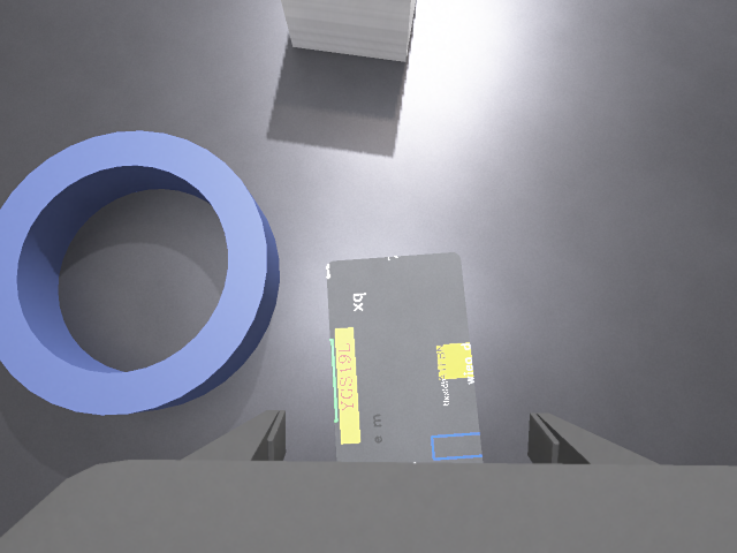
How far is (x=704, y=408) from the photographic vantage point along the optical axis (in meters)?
0.192

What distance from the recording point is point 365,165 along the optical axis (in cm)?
21.4

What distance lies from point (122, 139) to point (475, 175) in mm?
139

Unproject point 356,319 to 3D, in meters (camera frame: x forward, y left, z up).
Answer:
(0.200, 0.005, -0.017)

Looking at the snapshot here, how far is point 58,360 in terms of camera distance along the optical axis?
17.6cm

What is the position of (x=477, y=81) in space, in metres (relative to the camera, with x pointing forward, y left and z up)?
(0.221, -0.047, 0.084)

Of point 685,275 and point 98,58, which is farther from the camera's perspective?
point 98,58

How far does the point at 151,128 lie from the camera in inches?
8.64

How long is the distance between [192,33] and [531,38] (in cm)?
15.0

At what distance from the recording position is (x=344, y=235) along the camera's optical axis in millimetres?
208

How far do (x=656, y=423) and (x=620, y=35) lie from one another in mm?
164

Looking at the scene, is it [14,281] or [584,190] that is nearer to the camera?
[14,281]

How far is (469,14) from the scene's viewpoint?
22.7 cm

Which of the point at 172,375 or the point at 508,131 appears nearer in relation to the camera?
the point at 172,375

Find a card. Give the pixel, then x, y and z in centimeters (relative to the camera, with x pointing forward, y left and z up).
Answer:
(402, 361), at (19.7, -1.3, -3.3)

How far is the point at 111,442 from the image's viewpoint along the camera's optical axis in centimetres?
19.4

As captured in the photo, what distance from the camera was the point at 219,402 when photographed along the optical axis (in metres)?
0.196

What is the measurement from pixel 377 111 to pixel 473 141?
4.3 cm
